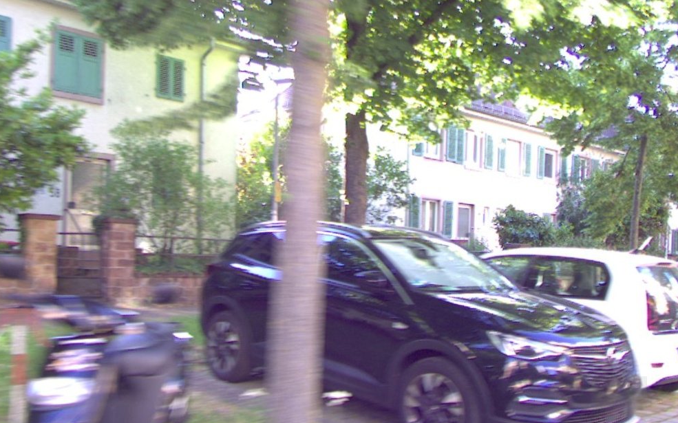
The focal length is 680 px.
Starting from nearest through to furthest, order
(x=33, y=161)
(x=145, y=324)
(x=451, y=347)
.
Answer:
(x=145, y=324), (x=451, y=347), (x=33, y=161)

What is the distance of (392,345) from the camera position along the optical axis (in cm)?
517

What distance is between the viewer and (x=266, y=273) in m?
6.38

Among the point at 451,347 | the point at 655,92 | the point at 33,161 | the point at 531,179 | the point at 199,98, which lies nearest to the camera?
the point at 199,98

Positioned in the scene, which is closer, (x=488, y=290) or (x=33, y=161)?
(x=488, y=290)

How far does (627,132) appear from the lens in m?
17.2

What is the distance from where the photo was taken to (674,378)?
6.86 m

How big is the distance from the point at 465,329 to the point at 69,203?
518 inches

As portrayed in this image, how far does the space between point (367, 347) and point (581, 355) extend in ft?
5.22

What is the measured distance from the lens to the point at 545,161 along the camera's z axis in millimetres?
29969

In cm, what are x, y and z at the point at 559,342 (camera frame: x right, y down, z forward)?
(146, 85, 460)

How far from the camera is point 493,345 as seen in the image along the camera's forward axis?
446cm

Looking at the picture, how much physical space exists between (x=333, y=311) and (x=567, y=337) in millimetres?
1856

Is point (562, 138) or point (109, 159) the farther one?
point (562, 138)

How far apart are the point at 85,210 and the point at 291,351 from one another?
8894 millimetres

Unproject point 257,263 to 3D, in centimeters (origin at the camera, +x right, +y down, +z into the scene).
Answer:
(-80, 50, 671)

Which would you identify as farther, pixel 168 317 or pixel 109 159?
pixel 109 159

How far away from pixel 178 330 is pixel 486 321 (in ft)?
6.96

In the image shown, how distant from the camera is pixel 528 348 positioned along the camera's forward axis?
14.9 ft

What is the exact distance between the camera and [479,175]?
26.8 metres

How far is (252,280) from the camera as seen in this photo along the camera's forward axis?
21.2ft

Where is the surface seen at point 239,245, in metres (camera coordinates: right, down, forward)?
(-1.02, 0.33, 6.90)

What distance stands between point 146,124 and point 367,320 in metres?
2.21
